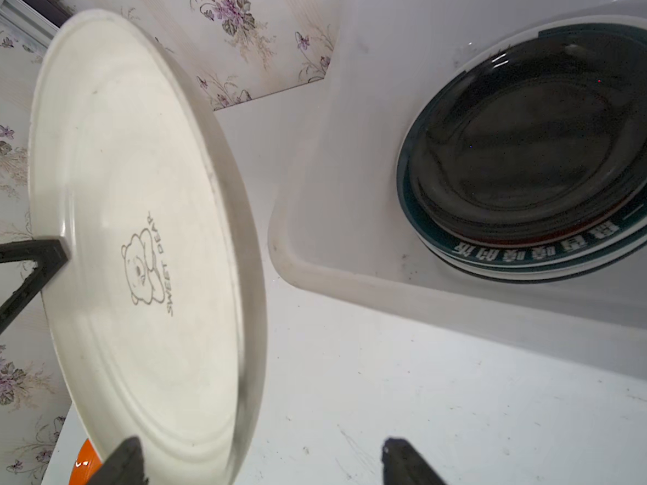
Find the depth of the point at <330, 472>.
Around 324 mm

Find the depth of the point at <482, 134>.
Around 306 mm

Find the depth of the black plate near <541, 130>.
Around 284 mm

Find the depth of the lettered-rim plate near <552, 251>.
Around 251 mm

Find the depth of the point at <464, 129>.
Around 314 mm

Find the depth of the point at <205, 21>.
Around 536 mm

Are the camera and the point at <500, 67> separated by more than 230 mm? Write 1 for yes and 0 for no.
1

